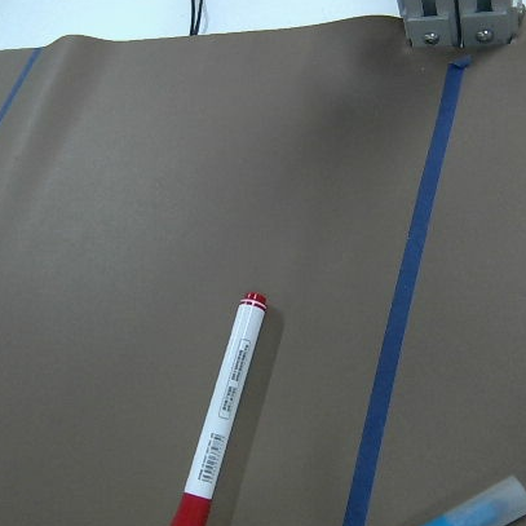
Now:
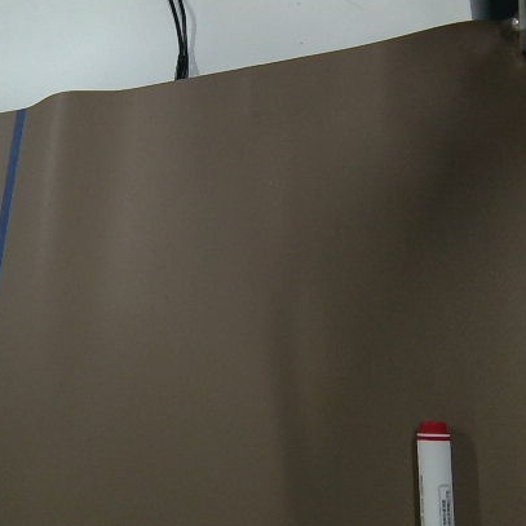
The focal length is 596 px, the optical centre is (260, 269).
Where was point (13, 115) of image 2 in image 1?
[31, 51]
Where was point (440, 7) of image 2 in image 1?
hidden
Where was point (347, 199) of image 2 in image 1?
[251, 133]
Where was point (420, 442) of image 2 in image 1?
[241, 306]
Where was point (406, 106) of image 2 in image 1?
[316, 72]
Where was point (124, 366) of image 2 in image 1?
[45, 238]
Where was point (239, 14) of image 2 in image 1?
[242, 23]
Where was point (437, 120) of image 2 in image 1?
[335, 84]
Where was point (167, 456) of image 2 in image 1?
[51, 308]
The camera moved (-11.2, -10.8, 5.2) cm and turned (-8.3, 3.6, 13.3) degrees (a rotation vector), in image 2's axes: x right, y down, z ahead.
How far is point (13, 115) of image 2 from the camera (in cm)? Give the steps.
In image 1: (31, 51)
Lens distortion: small
Corrected for the turn = (31, 51) rotated by (8.3, -3.6, -13.3) degrees = (-88, 10)
Disparity in y = 10 - 115 = -105 px
Pixels from centre = 10 - 269 = -259 px
Depth = (focal length * move down - pixels from centre * move ahead) / disparity = (596 * (-10.8) - (-259) * 5.2) / (-105) = (-6436.8 - (-1346.8)) / (-105) = -5090 / (-105) = 48.5 cm
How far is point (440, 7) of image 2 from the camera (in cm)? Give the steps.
In image 1: hidden, so can't triangulate
Estimated depth: about 47.3 cm
